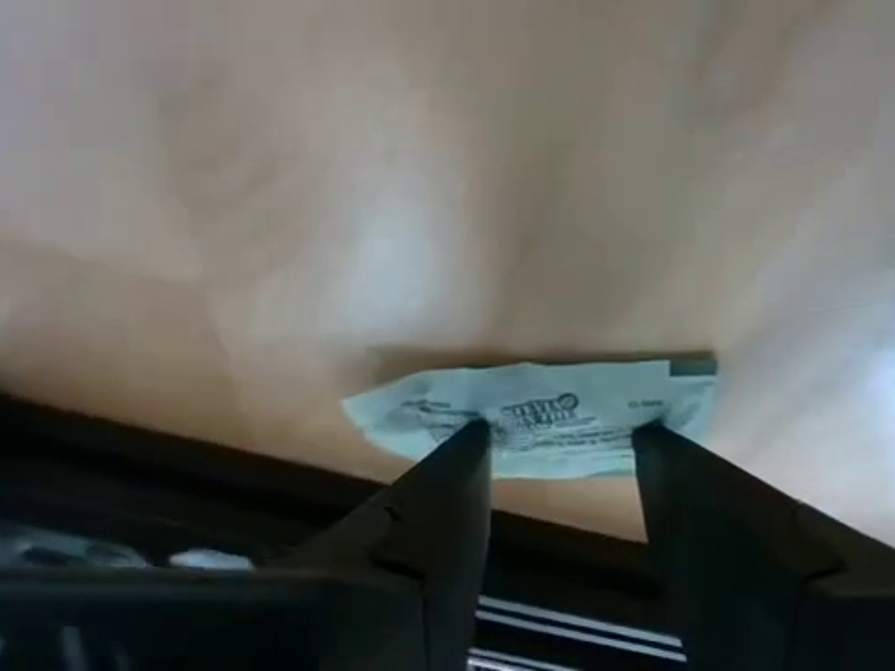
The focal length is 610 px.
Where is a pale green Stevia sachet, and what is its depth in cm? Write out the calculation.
Position in the image: (532, 418)
Edge pixels: (357, 428), (708, 415)
Size in pixels = sqrt((708 - 357)**2 + (428 - 415)**2) = 351 px
Physical size ~ 5.8 cm
Depth = focal length * physical size / size in pixels = 610 * 5.8 / 351 = 10.1 cm
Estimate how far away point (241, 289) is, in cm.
8.2
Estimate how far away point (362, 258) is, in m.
0.077
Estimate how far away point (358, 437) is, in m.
0.108
